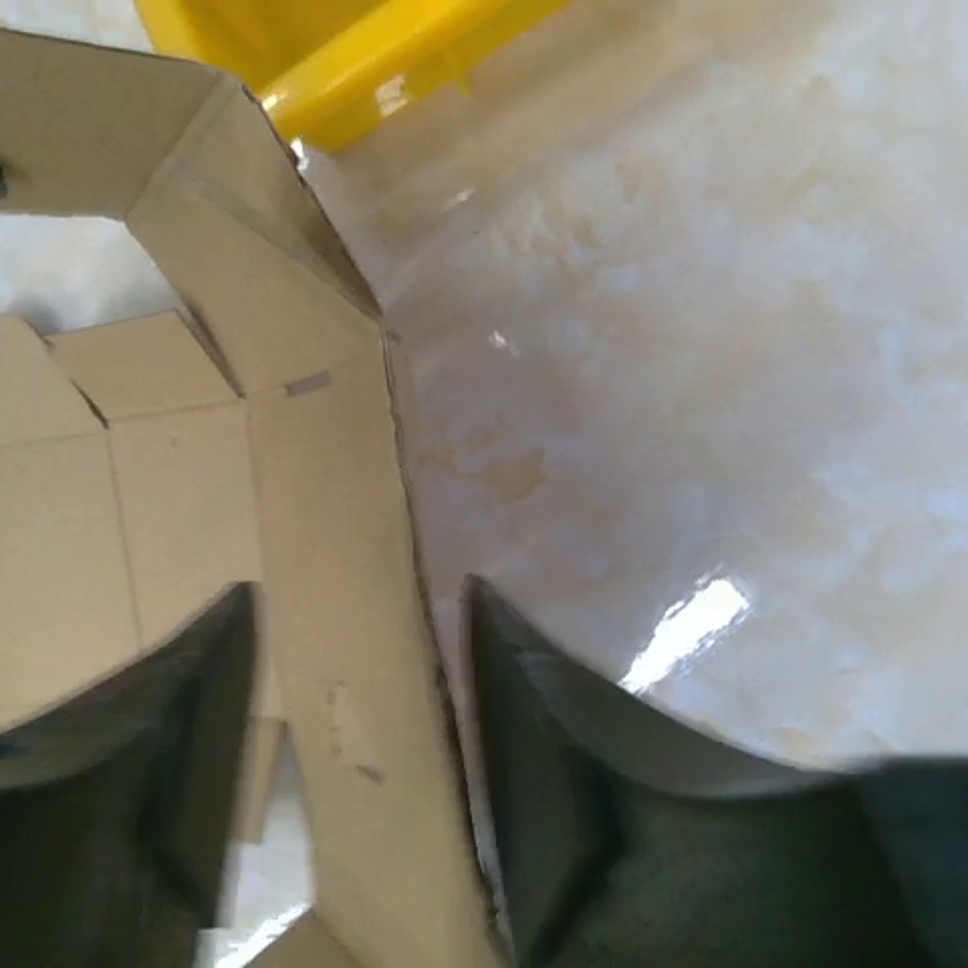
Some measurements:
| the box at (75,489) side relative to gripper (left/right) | left |
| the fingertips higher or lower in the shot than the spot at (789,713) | higher |
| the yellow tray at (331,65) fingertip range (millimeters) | 126 |
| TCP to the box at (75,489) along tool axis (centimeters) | 9.8 |
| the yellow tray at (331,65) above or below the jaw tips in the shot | above |
